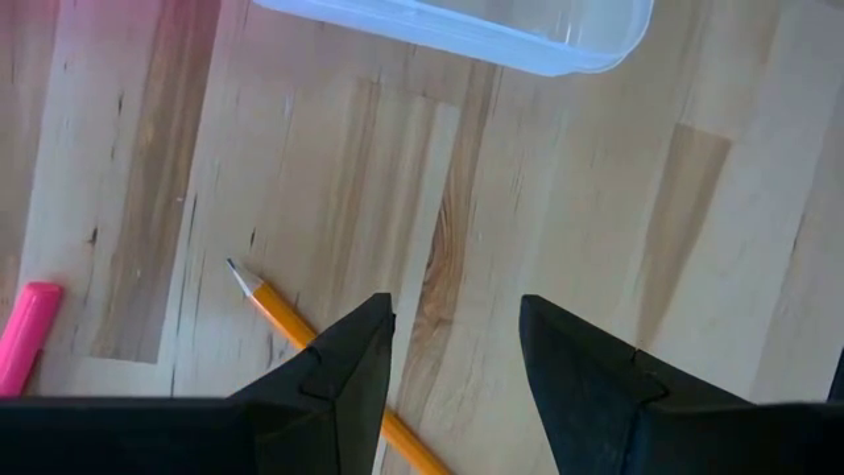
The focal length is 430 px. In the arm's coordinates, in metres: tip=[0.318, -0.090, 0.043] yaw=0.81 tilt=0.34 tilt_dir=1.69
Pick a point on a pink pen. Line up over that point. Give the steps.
Pink pen: pixel (27, 335)
Spot straight below the gripper: (418, 277)
Gap right in the image ≈ -0.128 m
Gap up in the image ≈ -0.012 m
Image right, in the arm's axes = (cos(yaw), sin(yaw)) = (cos(0.81), sin(0.81)) = (0.689, 0.724)
Image up, in the arm's axes = (-sin(yaw), cos(yaw)) = (-0.724, 0.689)
Move = gap right × image right + gap up × image up = -0.128 × (0.689, 0.724) + (-0.012) × (-0.724, 0.689) = (-0.080, -0.101) m
New position = tip + move = (0.318, -0.090) + (-0.080, -0.101) = (0.238, -0.191) m
Length of the move = √((-0.080)² + (-0.101)²) = 0.129 m
Lined up to begin with (within 0.02 m)? 0.129 ≥ 0.02, so no
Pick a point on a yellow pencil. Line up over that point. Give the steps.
Yellow pencil: pixel (285, 321)
Spot straight below the gripper: (418, 277)
Gap right in the image ≈ -0.050 m
Gap up in the image ≈ -0.013 m
Image right, in the arm's axes = (cos(yaw), sin(yaw)) = (cos(0.81), sin(0.81)) = (0.689, 0.724)
Image up, in the arm's axes = (-sin(yaw), cos(yaw)) = (-0.724, 0.689)
Move = gap right × image right + gap up × image up = -0.050 × (0.689, 0.724) + (-0.013) × (-0.724, 0.689) = (-0.025, -0.045) m
New position = tip + move = (0.318, -0.090) + (-0.025, -0.045) = (0.293, -0.135) m
Length of the move = √((-0.025)² + (-0.045)²) = 0.051 m
Lined up to begin with (within 0.02 m)? 0.051 ≥ 0.02, so no
